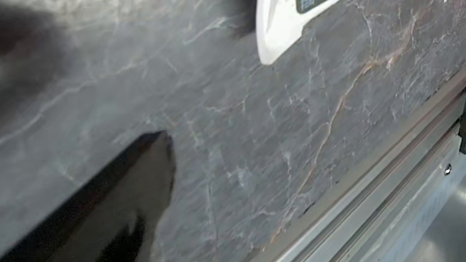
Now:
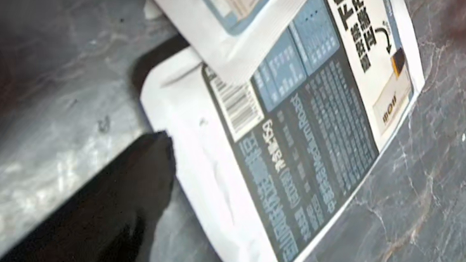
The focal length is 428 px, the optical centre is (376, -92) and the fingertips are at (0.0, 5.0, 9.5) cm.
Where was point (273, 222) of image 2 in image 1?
out of view
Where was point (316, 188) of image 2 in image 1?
out of view
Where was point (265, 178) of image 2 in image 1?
out of view
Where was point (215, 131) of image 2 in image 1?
out of view
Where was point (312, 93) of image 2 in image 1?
out of view
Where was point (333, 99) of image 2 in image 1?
out of view
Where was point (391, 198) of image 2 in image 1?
[382, 18]
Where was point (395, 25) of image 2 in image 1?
out of view
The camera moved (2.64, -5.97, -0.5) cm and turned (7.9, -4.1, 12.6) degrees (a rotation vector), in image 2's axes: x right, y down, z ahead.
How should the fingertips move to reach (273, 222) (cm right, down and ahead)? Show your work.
In image 1: out of view, so can't triangulate
Depth: about 14.6 cm
Right of the camera: about -3.5 cm
Down from the camera: about 10.1 cm
From the fingertips = (right, down, depth) - fingertips = (-3.5, 10.1, 14.6) - (0.0, 5.0, 9.5) = (-3.5, 5.1, 5.1) cm
Would the fingertips close on that exact spot? no
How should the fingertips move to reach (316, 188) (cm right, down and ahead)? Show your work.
In image 1: out of view, so can't triangulate
Depth: about 15.9 cm
Right of the camera: about -2.3 cm
Down from the camera: about 9.7 cm
From the fingertips = (right, down, depth) - fingertips = (-2.3, 9.7, 15.9) - (0.0, 5.0, 9.5) = (-2.3, 4.7, 6.4) cm
Would the fingertips close on that exact spot? no
